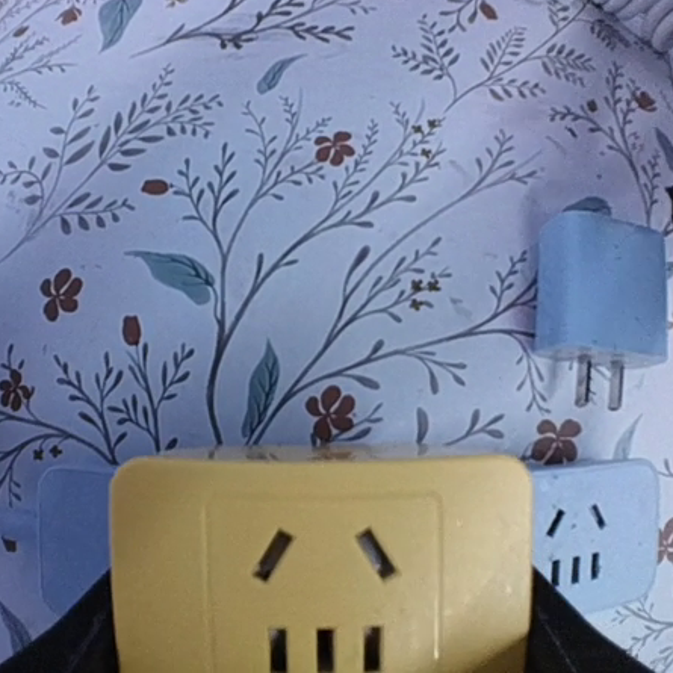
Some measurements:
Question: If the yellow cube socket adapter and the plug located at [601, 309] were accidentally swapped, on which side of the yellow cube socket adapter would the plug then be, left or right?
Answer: Left

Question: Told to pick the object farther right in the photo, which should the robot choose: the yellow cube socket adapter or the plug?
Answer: The plug

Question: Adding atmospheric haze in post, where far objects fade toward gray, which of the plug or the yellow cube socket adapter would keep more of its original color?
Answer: The yellow cube socket adapter

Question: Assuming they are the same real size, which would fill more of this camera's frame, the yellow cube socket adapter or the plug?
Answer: The yellow cube socket adapter

